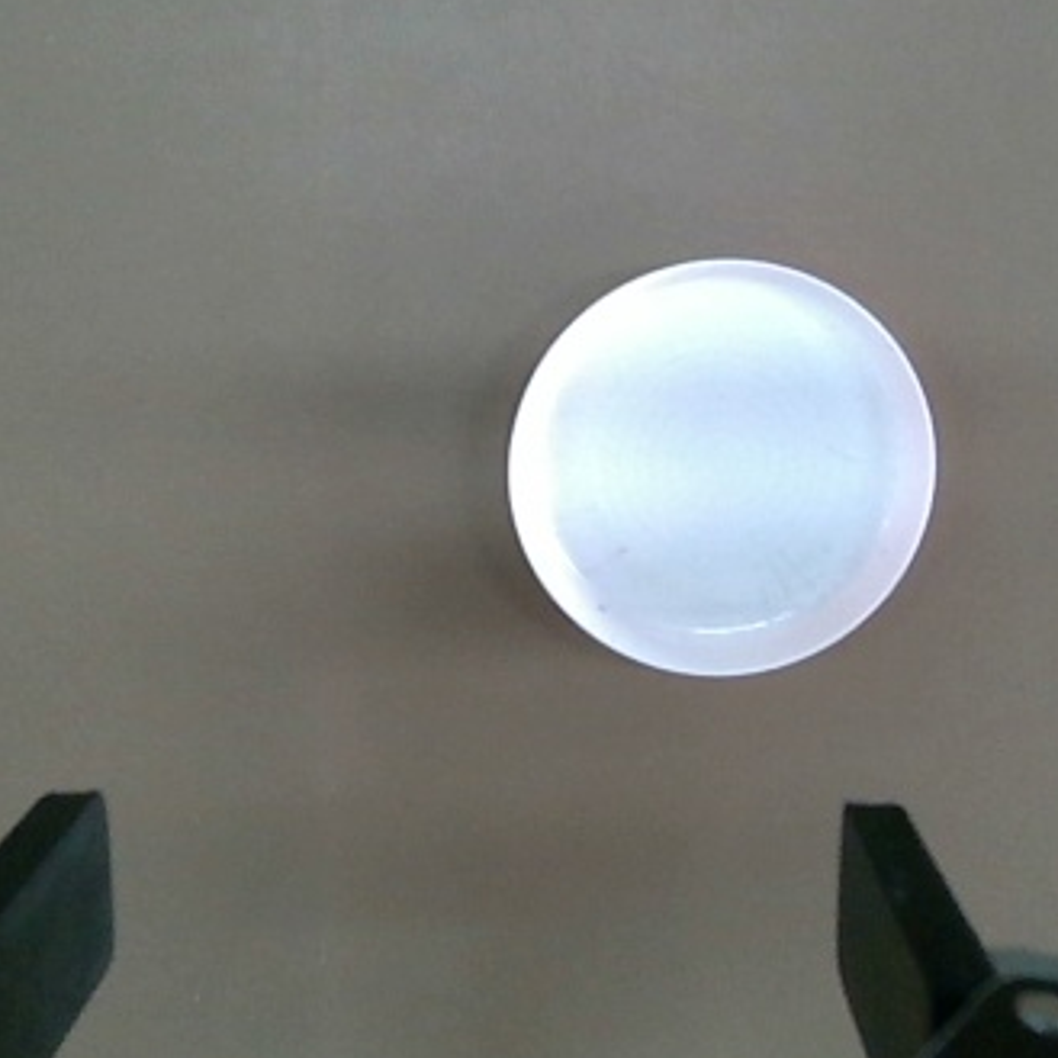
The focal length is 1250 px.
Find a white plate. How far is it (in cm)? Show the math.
Location: (721, 438)
Opposite edges: (509, 467), (934, 467)
Size in pixels = 934 - 509 = 425 px
Physical size ≈ 18.4 cm
Distance from the camera = focal length · physical size / size in pixels = 1250 · 18.4 / 425 = 54.1 cm
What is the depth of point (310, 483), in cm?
55.6
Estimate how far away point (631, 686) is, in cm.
57.2
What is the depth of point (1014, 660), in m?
0.571
